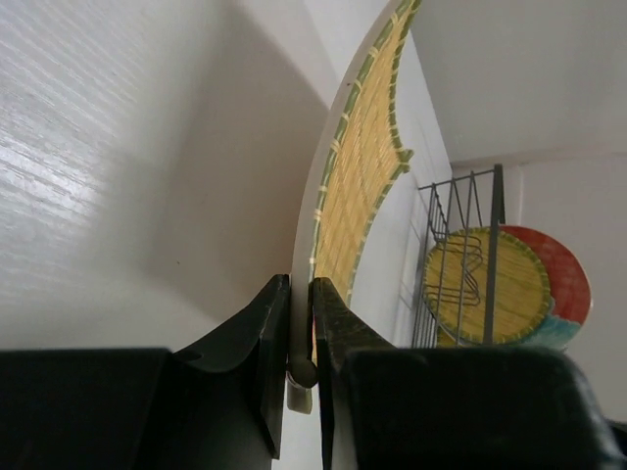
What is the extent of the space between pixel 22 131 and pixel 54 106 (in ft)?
0.04

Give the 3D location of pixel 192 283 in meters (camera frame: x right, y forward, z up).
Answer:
(-0.058, 0.178, -0.020)

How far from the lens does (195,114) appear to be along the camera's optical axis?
0.17 m

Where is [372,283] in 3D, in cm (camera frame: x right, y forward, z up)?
(6.0, 40.5, -4.5)

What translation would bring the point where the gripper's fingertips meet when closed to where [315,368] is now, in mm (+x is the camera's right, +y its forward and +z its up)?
(6, -25, -25)

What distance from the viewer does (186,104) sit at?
0.17 m

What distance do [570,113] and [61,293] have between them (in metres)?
0.83

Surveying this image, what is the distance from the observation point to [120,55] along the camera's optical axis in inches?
5.61

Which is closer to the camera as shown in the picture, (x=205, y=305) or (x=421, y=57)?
(x=205, y=305)

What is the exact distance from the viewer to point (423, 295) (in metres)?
0.57

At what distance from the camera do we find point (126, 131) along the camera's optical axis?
14.6 centimetres

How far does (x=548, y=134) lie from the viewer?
0.76 m

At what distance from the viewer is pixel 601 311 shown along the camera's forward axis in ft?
2.29

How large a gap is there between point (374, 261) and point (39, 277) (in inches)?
12.85

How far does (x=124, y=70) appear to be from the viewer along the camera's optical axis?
14.4 cm

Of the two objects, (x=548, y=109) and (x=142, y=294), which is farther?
(x=548, y=109)

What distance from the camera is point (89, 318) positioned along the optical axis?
135mm

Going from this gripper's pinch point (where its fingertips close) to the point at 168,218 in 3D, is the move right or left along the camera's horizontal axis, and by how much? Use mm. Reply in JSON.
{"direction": "left", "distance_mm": 58}

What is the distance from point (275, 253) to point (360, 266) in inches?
5.95

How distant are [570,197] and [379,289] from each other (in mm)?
593

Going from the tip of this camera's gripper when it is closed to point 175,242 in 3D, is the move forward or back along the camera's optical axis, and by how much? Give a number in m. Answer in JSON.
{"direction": "forward", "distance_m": 0.019}

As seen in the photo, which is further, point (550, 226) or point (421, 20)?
point (550, 226)

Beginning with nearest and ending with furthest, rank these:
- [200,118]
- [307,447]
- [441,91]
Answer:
[200,118]
[307,447]
[441,91]

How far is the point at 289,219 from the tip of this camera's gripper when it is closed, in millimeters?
105

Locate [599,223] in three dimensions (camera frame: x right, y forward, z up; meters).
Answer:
(0.553, 0.741, 0.033)

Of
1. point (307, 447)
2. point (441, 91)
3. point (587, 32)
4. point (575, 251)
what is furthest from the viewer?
point (575, 251)

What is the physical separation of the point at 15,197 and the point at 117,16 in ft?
0.25
